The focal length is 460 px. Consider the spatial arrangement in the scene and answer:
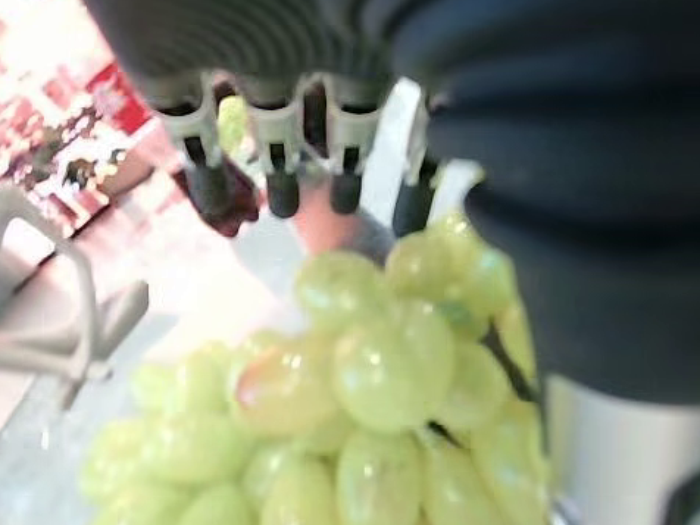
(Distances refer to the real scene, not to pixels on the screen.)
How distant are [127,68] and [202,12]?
0.072ft

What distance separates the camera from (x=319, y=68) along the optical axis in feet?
0.295

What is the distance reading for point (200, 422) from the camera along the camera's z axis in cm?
12.1

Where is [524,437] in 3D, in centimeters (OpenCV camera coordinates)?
(3.7, 3.7, 9.5)

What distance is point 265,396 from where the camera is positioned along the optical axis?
0.107 m

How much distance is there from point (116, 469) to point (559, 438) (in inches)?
4.93

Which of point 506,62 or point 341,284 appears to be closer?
point 506,62

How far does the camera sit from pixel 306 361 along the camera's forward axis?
10.7 centimetres

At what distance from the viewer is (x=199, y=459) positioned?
115mm

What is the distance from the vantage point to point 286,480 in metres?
0.103

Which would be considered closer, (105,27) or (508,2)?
(508,2)

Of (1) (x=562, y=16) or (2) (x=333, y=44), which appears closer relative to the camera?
(1) (x=562, y=16)

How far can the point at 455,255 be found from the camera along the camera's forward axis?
12.3 cm

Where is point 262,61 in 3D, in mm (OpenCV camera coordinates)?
(-16, -37, 87)

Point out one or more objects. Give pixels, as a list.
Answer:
- grapes (334, 444)

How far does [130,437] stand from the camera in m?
0.130

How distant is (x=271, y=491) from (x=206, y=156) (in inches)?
3.37
